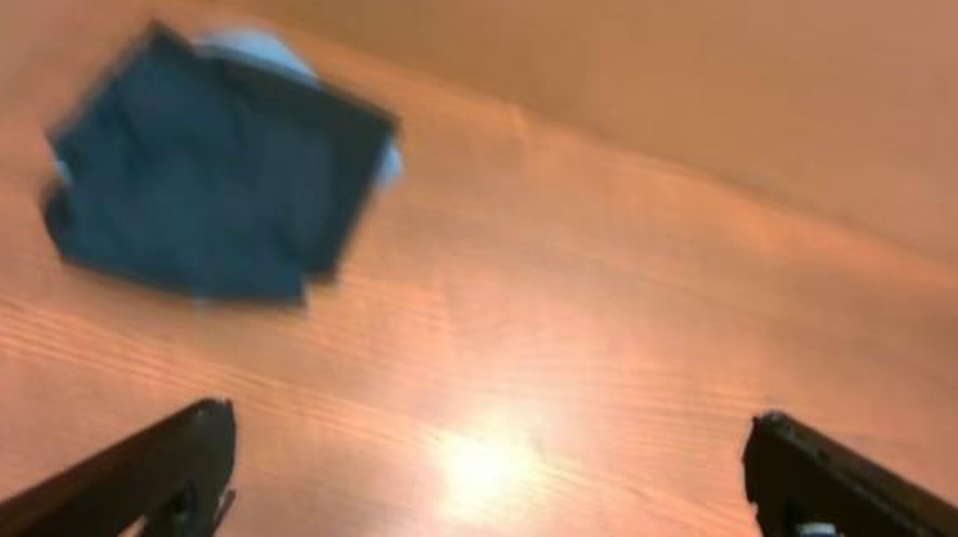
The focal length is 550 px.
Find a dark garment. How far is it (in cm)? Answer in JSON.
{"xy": [218, 158], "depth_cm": 45.1}
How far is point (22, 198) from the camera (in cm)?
49.4
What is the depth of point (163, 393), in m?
0.459
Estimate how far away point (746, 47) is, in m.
0.509
